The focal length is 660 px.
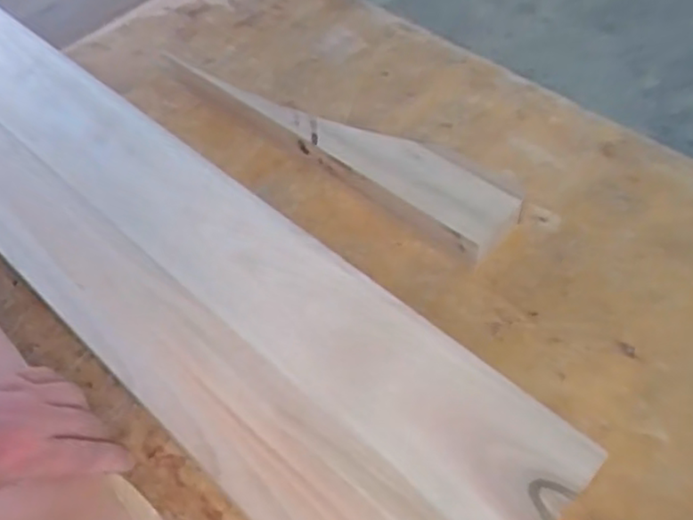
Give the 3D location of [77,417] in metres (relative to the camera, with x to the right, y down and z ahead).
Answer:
(-0.180, 0.105, 0.443)

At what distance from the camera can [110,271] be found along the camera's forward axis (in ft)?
1.789

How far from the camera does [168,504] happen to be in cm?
47.7

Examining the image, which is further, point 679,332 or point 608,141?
point 608,141

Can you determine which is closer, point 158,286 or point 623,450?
point 623,450

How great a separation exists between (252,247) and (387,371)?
14.9 centimetres

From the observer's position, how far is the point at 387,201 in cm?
60.4

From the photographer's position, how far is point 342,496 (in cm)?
43.2

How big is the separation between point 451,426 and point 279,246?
0.188m

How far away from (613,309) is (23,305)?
0.511 meters

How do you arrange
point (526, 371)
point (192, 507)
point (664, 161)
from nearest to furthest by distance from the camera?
1. point (192, 507)
2. point (526, 371)
3. point (664, 161)

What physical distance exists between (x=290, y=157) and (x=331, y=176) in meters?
0.054

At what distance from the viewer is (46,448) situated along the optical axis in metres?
0.411

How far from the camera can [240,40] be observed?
2.506 ft

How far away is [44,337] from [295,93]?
356mm

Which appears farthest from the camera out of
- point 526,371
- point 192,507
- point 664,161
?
point 664,161

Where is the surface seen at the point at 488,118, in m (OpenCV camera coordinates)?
(0.148, -0.147, 0.691)

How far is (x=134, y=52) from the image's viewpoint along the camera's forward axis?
2.507 ft

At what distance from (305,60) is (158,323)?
373mm

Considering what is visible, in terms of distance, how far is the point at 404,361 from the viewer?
46.4cm

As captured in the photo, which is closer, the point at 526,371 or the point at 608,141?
the point at 526,371

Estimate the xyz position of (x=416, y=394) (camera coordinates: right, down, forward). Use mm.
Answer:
(48, 92, 453)

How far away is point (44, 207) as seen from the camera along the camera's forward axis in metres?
0.584
